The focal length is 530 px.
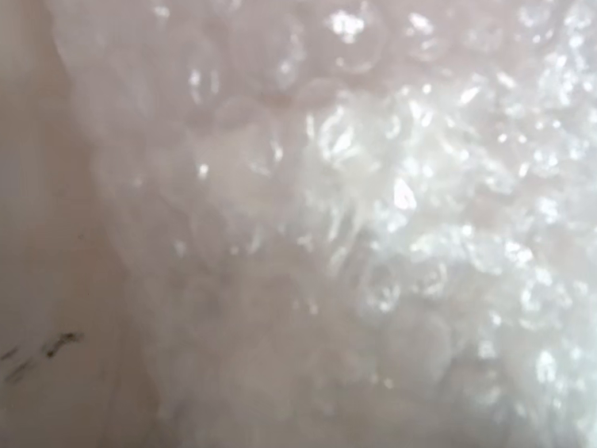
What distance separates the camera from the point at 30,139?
0.095 metres

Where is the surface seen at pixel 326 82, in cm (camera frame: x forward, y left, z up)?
(7.7, -0.4, 1.9)

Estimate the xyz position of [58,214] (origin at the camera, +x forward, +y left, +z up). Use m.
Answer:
(0.097, 0.041, 0.002)

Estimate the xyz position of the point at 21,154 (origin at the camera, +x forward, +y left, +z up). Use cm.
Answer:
(9.5, 4.6, 1.1)

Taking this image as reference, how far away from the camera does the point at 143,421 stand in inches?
4.11

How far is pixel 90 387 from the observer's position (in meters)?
0.100

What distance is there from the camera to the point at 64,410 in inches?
3.86

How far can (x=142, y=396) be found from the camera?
104 millimetres

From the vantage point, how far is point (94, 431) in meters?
0.100

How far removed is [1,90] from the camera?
94mm

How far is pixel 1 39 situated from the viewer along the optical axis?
9.3 cm

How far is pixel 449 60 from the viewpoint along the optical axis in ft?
0.247
